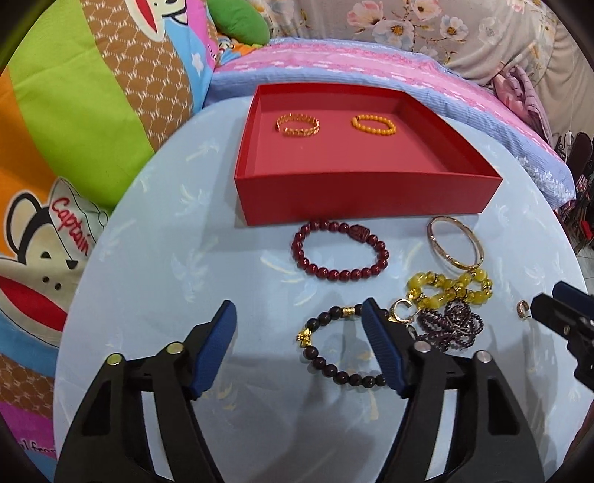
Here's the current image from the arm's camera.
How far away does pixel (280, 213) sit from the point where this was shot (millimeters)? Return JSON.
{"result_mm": 167}
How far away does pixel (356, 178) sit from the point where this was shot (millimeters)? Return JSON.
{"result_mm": 143}
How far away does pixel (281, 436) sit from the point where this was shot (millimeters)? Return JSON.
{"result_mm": 93}
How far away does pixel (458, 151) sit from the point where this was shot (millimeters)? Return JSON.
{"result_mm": 204}
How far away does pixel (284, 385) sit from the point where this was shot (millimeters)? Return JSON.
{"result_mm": 113}
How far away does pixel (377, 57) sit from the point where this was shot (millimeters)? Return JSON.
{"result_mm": 626}
